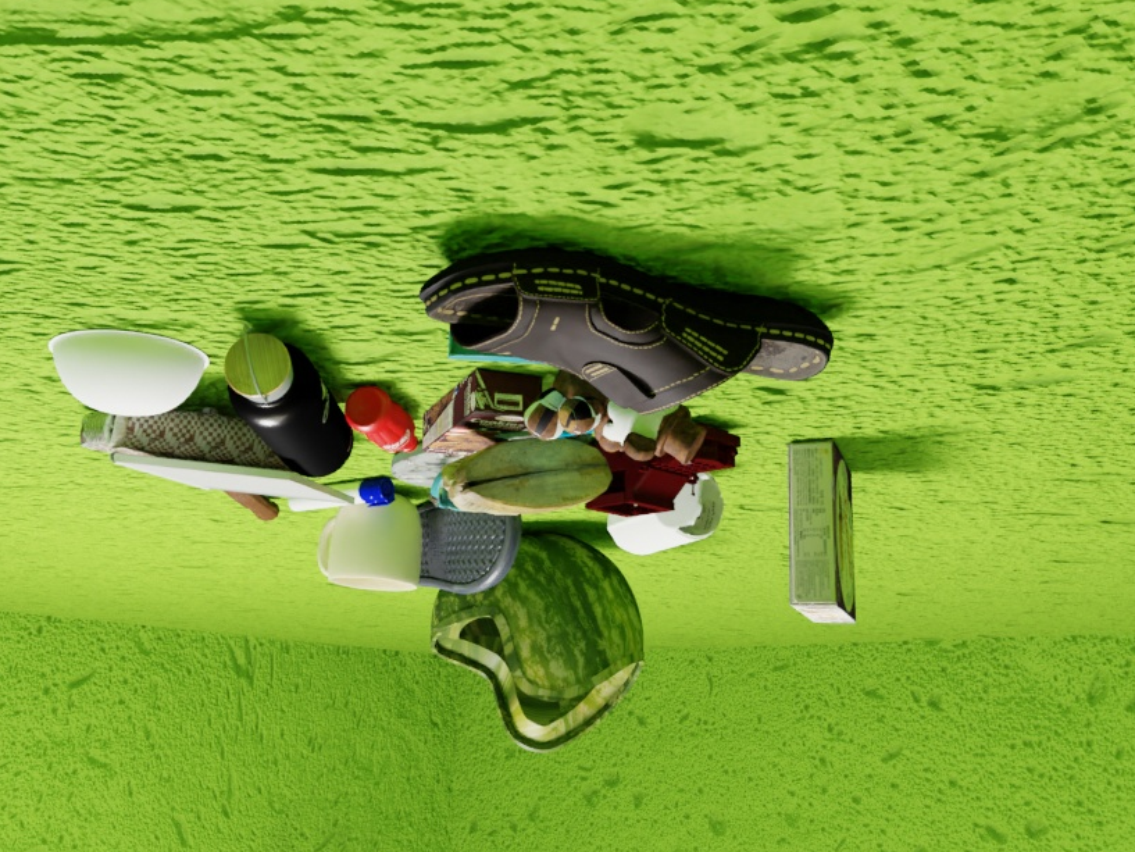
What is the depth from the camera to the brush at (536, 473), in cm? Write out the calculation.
Edges: (442, 487), (610, 466)
Physical size across the view ≈ 13.3 cm
Apparent size = √((610 − 442)² + (487 − 466)²) = 169 px
Focal length ≈ 1270 px
Distance from the camera = focal length × physical size ÷ apparent size = 1270 × 13.3 ÷ 169 = 99.9 cm
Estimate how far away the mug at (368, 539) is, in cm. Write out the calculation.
Edges: (317, 545), (422, 545)
Physical size across the view ≈ 11.2 cm
Apparent size = 422 − 317 = 105 px
Distance from the camera = focal length × physical size ÷ apparent size = 1270 × 11.2 ÷ 105 = 135.5 cm
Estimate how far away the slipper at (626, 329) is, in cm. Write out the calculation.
Edges: (422, 285), (807, 379)
Physical size across the view ≈ 22.8 cm
Apparent size = √((807 − 422)² + (379 − 285)²) = 396 px
Distance from the camera = focal length × physical size ÷ apparent size = 1270 × 22.8 ÷ 396 = 73.1 cm
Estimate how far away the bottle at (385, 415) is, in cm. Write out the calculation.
Edges: (350, 392), (413, 450)
Physical size across the view ≈ 6.7 cm
Apparent size = √((413 − 350)² + (450 − 392)²) = 86 px
Distance from the camera = focal length × physical size ÷ apparent size = 1270 × 6.7 ÷ 86 = 98.9 cm
